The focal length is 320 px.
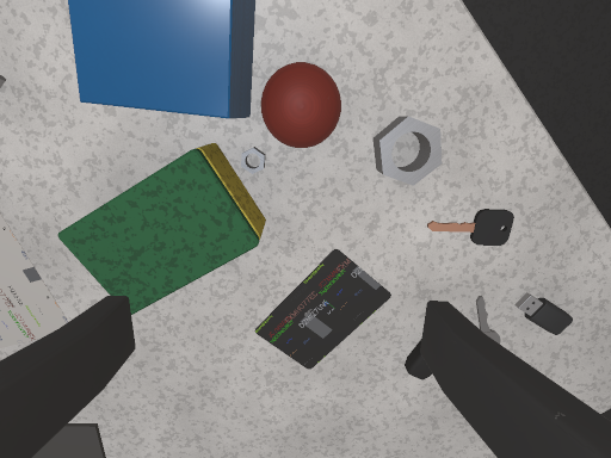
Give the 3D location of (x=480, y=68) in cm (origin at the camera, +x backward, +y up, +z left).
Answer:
(-17.3, 8.7, -9.5)

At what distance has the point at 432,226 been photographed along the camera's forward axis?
0.658ft

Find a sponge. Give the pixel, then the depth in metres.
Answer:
(168, 228), 0.159 metres

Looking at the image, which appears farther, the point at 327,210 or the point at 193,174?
the point at 327,210

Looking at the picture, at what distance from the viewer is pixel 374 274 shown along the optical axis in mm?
215

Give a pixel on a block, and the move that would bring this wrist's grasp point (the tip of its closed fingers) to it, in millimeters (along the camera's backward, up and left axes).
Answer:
(165, 55), offset (-25, 92, 44)

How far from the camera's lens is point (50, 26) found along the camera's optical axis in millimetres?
163

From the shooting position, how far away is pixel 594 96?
98.0 centimetres

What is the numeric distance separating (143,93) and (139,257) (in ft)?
0.269

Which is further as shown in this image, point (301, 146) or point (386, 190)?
point (386, 190)

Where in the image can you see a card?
(322, 310)

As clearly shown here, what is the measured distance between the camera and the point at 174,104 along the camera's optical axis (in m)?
0.124

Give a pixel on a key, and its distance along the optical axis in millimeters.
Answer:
(482, 227), 201 millimeters

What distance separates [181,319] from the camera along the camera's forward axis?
0.734ft

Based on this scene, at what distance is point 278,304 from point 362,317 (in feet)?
0.195

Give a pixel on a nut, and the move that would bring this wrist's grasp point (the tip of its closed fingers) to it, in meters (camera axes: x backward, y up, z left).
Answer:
(247, 166), offset (-0.090, 0.064, 0.026)

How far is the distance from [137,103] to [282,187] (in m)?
0.090

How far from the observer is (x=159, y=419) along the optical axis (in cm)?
25.5

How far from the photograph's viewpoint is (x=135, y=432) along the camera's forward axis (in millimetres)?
260

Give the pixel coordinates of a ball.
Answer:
(301, 105)

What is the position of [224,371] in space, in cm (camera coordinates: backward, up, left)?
(-24.0, -10.7, 6.1)

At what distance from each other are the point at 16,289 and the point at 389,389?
275 mm

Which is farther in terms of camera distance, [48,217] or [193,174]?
[48,217]
